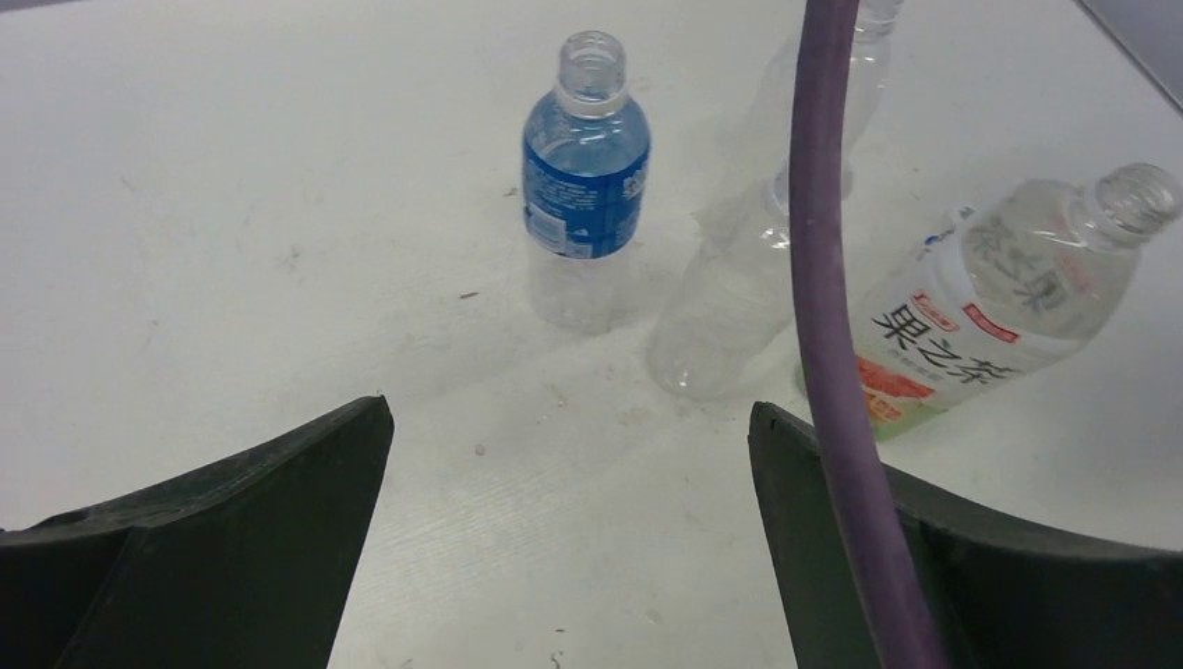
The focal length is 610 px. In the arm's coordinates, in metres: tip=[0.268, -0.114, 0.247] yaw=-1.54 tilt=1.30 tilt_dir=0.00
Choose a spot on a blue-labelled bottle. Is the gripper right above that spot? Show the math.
Blue-labelled bottle: at (586, 183)
Going straight down, the gripper lands at: (531, 524)
Offset right in the image ≈ 0.012 m
Offset up in the image ≈ 0.131 m
Image right, in the arm's axes = (cos(yaw), sin(yaw)) = (cos(-1.54), sin(-1.54)) = (0.031, -1.000)
Image up, in the arm's axes = (-sin(yaw), cos(yaw)) = (1.000, 0.031)
Move = offset right · image right + offset up · image up = 0.012 · (0.031, -1.000) + 0.131 · (1.000, 0.031) = (0.131, -0.008) m
Goal = tip + move = (0.268, -0.114) + (0.131, -0.008) = (0.399, -0.122) m
Length of the move = √(0.131² + (-0.008)²) = 0.131 m
Lined up (within 0.02 m)? 0.131 ≥ 0.02, so no
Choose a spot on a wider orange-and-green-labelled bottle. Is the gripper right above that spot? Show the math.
Wider orange-and-green-labelled bottle: at (977, 321)
Going straight down, the gripper lands at: (531, 524)
Offset right in the image ≈ 0.191 m
Offset up in the image ≈ 0.075 m
Image right, in the arm's axes = (cos(yaw), sin(yaw)) = (cos(-1.54), sin(-1.54)) = (0.031, -1.000)
Image up, in the arm's axes = (-sin(yaw), cos(yaw)) = (1.000, 0.031)
Move = offset right · image right + offset up · image up = 0.191 · (0.031, -1.000) + 0.075 · (1.000, 0.031) = (0.081, -0.189) m
Goal = tip + move = (0.268, -0.114) + (0.081, -0.189) = (0.349, -0.303) m
Length of the move = √(0.081² + (-0.189)²) = 0.206 m
Lined up (within 0.02 m)? 0.206 ≥ 0.02, so no
